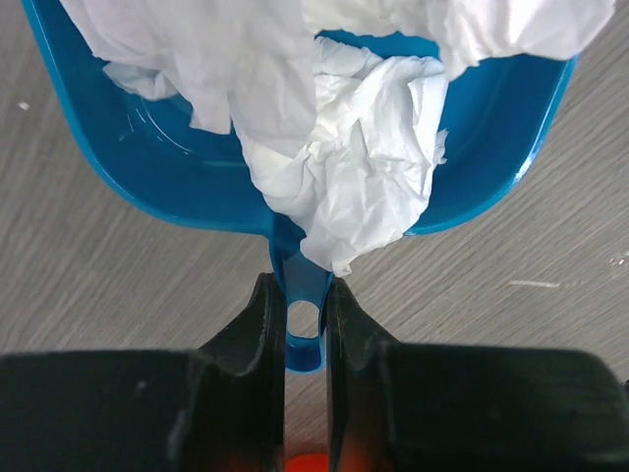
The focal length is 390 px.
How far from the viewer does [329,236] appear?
0.316ft

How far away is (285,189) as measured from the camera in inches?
3.77

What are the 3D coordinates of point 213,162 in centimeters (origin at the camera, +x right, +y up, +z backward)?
(-3.3, 2.4, -12.3)

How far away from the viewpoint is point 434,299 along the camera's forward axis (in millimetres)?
186

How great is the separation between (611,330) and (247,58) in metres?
0.222

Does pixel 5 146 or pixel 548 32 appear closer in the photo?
pixel 548 32

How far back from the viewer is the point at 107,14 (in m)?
0.074

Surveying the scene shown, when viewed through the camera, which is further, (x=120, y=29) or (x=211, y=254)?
(x=211, y=254)

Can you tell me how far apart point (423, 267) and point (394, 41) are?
104mm

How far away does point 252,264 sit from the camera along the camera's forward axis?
0.579 feet

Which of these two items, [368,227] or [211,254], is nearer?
[368,227]

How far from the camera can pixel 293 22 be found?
0.065 metres

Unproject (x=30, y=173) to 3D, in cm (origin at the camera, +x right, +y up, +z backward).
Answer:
(-11.5, 2.6, -15.4)

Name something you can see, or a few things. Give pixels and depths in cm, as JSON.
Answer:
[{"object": "blue dustpan", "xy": [147, 167], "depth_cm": 11.2}]

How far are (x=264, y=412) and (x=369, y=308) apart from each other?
5.07 inches

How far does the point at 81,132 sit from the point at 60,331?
152 millimetres

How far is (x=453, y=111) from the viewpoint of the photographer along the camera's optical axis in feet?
0.361

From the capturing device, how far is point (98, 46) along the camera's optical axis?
0.259ft
